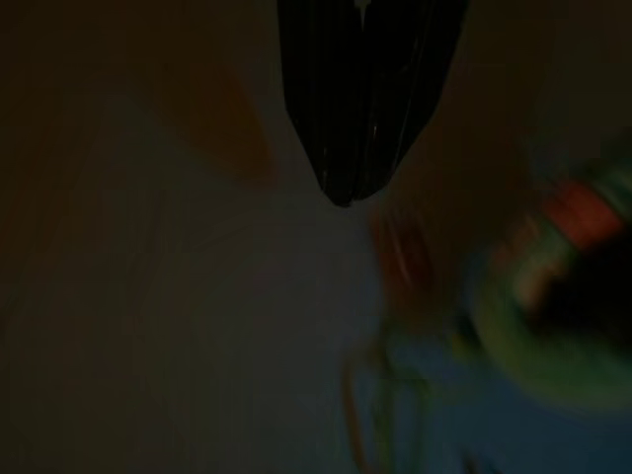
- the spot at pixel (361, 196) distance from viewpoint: 0.099m.
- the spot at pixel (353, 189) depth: 0.096m.
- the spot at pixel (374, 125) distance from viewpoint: 0.078m.
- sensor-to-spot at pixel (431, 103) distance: 0.075m.
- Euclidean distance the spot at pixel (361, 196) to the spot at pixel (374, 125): 0.024m.
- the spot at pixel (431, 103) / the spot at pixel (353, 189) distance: 0.028m.
